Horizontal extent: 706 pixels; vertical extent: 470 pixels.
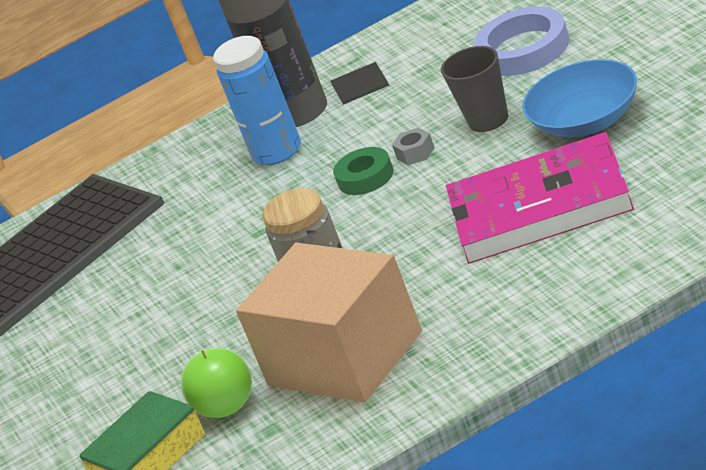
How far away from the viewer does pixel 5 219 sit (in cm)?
487.9

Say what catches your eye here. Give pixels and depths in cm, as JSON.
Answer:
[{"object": "book", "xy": [538, 197], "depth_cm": 259.9}]

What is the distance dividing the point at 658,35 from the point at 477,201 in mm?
353

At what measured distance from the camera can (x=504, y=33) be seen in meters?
2.926

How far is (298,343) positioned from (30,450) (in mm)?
322

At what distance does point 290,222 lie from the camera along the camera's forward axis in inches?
100.93

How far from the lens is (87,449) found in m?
2.462

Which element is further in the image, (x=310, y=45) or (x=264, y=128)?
(x=310, y=45)

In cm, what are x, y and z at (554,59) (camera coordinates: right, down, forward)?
(23.1, -20.1, 286.0)

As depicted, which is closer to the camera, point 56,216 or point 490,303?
point 490,303

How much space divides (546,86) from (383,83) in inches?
9.61

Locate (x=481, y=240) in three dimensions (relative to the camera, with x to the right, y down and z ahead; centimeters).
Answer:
(13.2, 0.6, 257.1)

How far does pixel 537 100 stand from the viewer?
9.036 ft

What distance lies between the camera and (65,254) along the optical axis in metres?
2.818

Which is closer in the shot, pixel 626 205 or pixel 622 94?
pixel 626 205

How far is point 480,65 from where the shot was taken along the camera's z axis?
2790mm

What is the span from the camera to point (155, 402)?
249.1 cm

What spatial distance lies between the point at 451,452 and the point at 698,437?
1.292ft
